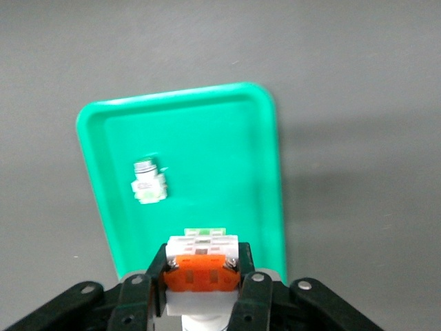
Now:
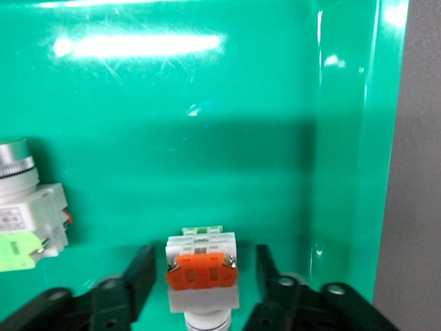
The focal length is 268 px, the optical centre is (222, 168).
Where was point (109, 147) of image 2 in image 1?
[180, 158]
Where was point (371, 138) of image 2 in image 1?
[268, 153]
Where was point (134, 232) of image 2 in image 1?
[190, 191]
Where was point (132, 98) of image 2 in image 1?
[188, 141]
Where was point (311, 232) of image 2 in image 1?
[260, 189]
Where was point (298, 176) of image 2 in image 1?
[252, 167]
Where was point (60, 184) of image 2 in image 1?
[163, 173]
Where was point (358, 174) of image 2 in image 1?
[267, 165]
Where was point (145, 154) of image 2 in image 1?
[193, 161]
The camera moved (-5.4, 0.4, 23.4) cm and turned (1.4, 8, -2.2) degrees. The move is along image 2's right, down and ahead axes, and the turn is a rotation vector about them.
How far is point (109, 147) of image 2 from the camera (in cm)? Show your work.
Match in image 1: (180, 158)
Lens distortion: small
With the camera's turn undone = (180, 158) rotated by (-1.4, -8, 2.2) degrees = (141, 162)
Disparity in x = 141 − 109 = 32 px
Pixels from centre = 141 − 222 = -81 px
Depth = (focal length × move right − pixels from centre × move ahead) ÷ disparity = (268 × (-5.4) − (-81) × 23.4) ÷ 32 = (-1447.2 − (-1895.4)) ÷ 32 = 448.2 ÷ 32 = 14.0 cm
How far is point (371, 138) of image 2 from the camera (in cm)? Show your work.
Match in image 1: (268, 153)
Lens distortion: small
With the camera's turn undone = (268, 153) rotated by (-1.4, -8, 2.2) degrees = (231, 161)
Disparity in x = 231 − 371 = -140 px
Pixels from centre = 231 − 222 = 9 px
Depth = (focal length × move right − pixels from centre × move ahead) ÷ disparity = (268 × (-5.4) − 9 × 23.4) ÷ (-140) = (-1447.2 − 210.6) ÷ (-140) = -1657.8 ÷ (-140) = 11.8 cm
